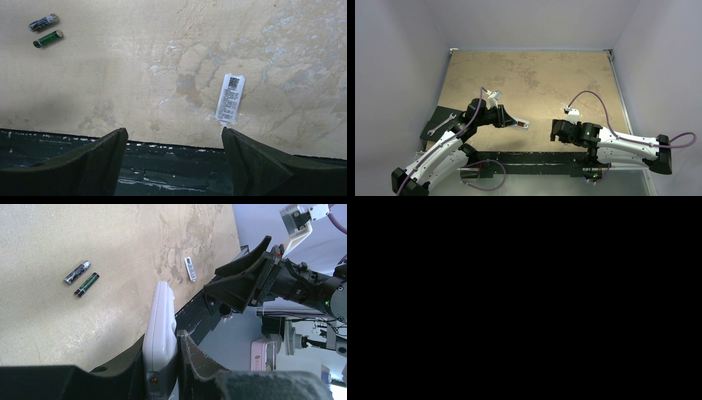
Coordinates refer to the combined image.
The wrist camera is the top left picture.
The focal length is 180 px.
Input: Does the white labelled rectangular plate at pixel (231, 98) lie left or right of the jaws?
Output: Right
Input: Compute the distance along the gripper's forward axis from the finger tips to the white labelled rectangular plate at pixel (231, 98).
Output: Roughly 6.6 cm
